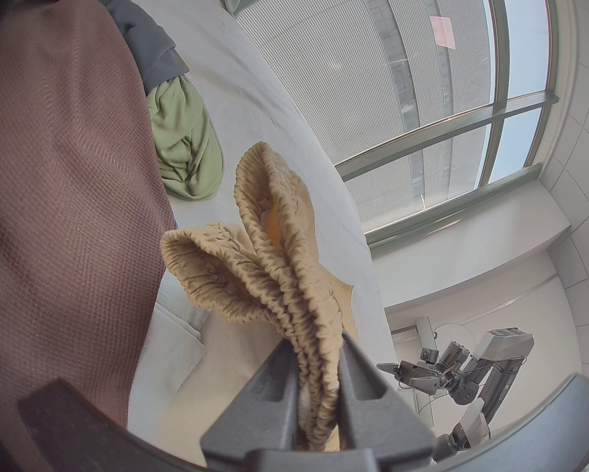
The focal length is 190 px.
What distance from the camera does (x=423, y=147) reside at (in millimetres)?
1179

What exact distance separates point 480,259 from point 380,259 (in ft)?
3.867

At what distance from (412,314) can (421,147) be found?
2153mm

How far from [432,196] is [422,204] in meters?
0.153

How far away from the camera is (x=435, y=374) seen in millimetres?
256

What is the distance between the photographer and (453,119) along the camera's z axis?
3.396 feet

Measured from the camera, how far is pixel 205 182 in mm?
178

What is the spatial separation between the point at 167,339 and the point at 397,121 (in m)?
1.652

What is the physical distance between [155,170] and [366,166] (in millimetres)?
1503

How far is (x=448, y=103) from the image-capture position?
3.171ft

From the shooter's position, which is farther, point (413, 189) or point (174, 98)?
point (413, 189)

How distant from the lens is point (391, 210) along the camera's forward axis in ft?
6.377

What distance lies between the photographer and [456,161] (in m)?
1.367

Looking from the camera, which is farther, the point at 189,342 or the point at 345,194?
the point at 345,194

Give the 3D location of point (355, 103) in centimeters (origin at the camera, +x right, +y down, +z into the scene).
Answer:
(39.8, -89.9, 105.9)

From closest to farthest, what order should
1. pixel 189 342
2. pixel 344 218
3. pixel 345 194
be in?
pixel 189 342
pixel 344 218
pixel 345 194

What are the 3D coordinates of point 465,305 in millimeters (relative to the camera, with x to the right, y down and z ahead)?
(2267, 958, 1817)

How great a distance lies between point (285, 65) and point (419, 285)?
7.518 feet

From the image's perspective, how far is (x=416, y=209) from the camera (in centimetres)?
193.9

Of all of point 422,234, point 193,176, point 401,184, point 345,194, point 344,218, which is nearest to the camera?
point 193,176

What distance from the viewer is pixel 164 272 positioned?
124 millimetres

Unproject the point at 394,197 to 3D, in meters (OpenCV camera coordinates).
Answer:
(1.040, -0.404, 1.771)

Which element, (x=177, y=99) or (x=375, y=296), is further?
(x=375, y=296)
